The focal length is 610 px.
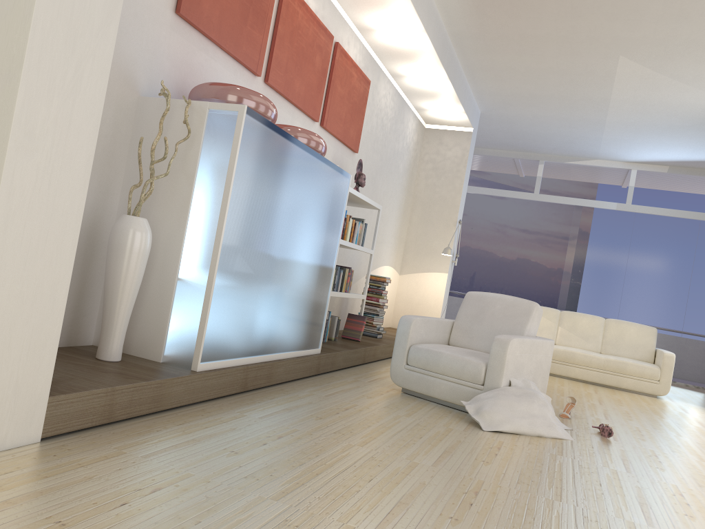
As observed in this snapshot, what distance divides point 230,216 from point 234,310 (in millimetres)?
542

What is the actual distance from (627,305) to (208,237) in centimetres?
908

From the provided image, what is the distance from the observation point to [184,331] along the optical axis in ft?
10.4

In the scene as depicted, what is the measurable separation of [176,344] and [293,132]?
67.6 inches

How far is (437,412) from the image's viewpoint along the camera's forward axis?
13.2 ft

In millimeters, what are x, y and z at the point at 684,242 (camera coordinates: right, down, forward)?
(5533, -362, 10191)

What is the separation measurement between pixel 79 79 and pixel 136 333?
1.55 meters

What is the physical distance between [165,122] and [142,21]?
1.87ft

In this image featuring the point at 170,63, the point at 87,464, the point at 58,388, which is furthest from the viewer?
the point at 170,63

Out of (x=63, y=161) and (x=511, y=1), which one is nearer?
(x=63, y=161)

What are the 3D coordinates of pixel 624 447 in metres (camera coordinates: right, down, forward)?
(1.77, 1.19, 3.98)

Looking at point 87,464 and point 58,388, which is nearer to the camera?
point 87,464

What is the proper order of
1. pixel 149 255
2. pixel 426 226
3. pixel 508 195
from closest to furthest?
pixel 149 255, pixel 426 226, pixel 508 195

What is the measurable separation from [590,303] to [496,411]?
7.52 metres

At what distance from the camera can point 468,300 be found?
5.01 meters

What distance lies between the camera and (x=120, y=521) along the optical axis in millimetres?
1684

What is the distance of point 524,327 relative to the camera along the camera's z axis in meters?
4.63

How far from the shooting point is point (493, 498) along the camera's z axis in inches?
96.9

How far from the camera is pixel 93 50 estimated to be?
2131 millimetres

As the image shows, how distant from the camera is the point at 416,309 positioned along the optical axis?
894 centimetres

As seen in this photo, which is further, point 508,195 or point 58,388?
point 508,195

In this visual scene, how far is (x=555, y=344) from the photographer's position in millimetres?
8306

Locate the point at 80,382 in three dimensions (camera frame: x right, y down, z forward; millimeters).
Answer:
(-1103, 480, 2480)
